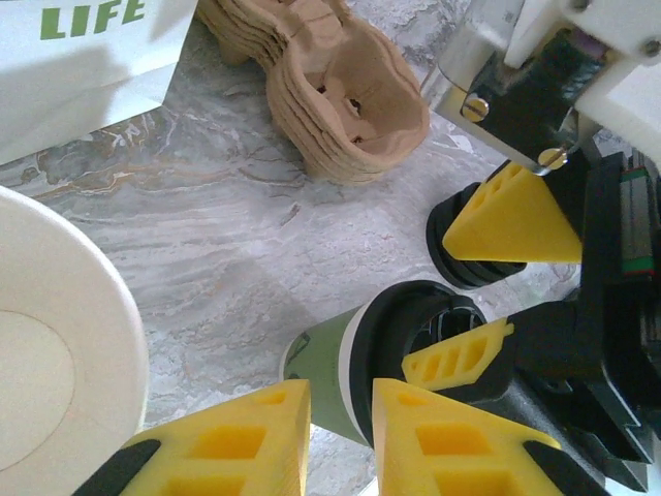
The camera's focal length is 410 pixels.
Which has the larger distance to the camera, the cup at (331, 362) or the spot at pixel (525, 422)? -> the cup at (331, 362)
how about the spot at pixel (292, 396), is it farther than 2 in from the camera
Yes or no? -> yes
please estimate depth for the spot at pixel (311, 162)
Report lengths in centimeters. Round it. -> approximately 27 cm
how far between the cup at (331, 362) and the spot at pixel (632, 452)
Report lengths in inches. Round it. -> approximately 5 in
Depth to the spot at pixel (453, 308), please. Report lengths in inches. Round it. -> approximately 7 in
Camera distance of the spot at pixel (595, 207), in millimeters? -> approximately 117 mm
